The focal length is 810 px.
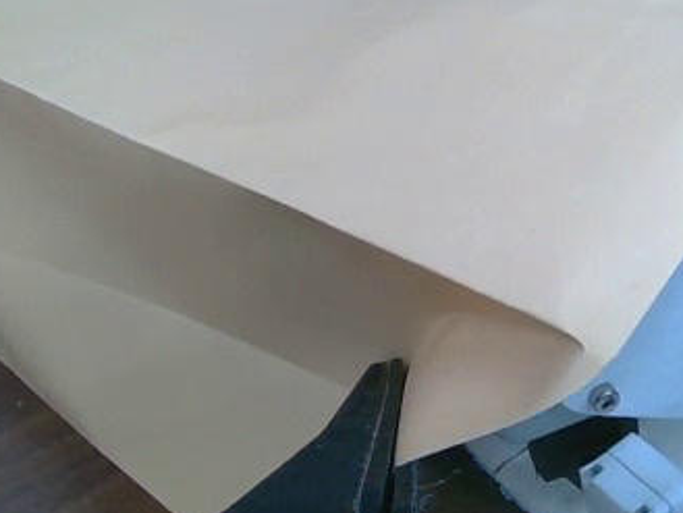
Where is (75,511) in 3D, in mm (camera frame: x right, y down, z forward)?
(-101, 98, 326)

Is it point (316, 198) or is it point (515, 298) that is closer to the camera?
point (515, 298)

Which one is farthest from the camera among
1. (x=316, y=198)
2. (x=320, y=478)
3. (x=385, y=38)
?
(x=385, y=38)

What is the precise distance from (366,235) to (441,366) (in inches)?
0.89

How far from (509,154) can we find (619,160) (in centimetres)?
1.7

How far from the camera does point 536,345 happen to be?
107 millimetres

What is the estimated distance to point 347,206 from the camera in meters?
0.130

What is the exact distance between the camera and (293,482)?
9.3cm

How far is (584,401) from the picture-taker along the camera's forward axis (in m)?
0.146

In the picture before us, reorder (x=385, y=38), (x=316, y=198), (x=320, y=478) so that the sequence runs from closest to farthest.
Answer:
(x=320, y=478) < (x=316, y=198) < (x=385, y=38)

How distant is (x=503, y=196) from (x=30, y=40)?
0.416 feet

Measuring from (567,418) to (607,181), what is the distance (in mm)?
56

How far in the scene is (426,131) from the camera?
137 mm

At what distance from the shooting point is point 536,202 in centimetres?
11.9

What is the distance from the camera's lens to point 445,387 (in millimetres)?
116

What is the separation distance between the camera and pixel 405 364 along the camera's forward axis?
134 mm

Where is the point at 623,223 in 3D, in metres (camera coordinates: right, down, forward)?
(0.041, -0.005, 0.112)

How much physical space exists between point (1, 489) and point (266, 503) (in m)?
0.274

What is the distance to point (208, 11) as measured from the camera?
0.195 metres

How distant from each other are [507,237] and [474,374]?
0.79 inches

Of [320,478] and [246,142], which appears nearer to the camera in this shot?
[320,478]

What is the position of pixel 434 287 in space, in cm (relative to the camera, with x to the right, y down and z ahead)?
(1.4, 0.5, 11.9)
